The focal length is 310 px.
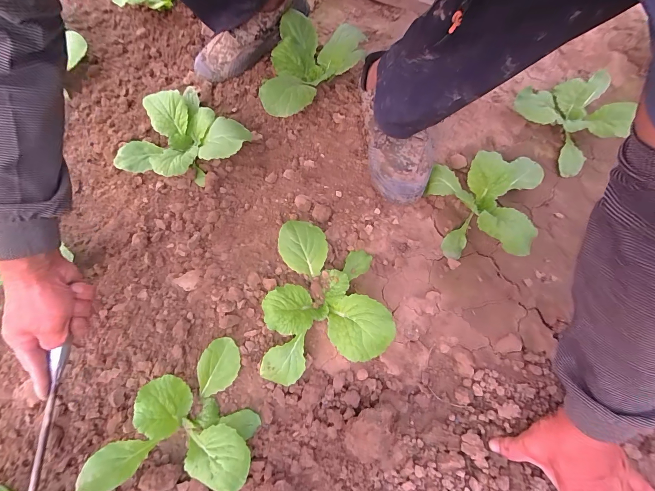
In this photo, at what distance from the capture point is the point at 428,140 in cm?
52.2

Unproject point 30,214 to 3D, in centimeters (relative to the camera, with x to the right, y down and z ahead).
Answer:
(-30.5, -3.2, 32.0)

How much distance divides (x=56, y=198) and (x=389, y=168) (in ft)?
1.406

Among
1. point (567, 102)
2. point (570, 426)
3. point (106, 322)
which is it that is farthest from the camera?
point (567, 102)

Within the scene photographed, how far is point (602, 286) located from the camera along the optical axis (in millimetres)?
265

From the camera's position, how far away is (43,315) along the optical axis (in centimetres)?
34.1

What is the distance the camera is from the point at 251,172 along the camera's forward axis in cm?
55.9

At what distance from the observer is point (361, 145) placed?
56.2cm

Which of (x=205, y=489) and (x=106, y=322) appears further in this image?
(x=106, y=322)

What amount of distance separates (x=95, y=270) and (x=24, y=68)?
1.063 feet

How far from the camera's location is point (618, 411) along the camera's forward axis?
0.951 ft

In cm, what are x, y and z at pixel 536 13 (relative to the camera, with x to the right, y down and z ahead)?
(17.2, -19.1, 25.7)

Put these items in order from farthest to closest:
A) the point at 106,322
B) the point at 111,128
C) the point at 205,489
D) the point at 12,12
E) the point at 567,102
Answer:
the point at 111,128 > the point at 567,102 > the point at 106,322 > the point at 205,489 > the point at 12,12

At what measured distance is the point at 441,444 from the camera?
0.408 metres

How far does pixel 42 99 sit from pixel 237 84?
37.0 cm

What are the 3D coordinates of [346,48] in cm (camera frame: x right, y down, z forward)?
(3.5, -35.6, 56.3)

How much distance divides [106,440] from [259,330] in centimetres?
26.1

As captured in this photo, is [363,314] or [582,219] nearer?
[363,314]

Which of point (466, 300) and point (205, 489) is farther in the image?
point (466, 300)

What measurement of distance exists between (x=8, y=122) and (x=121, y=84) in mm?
442

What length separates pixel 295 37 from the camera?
1.913 feet

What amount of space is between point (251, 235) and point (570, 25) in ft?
1.492

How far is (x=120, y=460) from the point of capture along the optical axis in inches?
14.33
